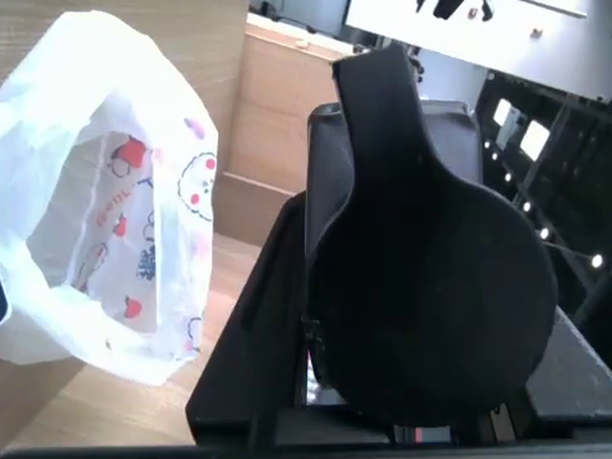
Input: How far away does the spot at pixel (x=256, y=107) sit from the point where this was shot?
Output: 811 millimetres
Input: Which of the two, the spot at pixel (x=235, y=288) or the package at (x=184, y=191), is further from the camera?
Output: The spot at pixel (x=235, y=288)
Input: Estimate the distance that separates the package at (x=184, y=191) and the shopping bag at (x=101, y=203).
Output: 107 millimetres
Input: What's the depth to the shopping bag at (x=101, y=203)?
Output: 495 millimetres
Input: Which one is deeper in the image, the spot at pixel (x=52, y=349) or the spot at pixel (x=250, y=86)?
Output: The spot at pixel (x=250, y=86)
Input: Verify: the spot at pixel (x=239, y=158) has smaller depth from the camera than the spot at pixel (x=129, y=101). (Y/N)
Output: N
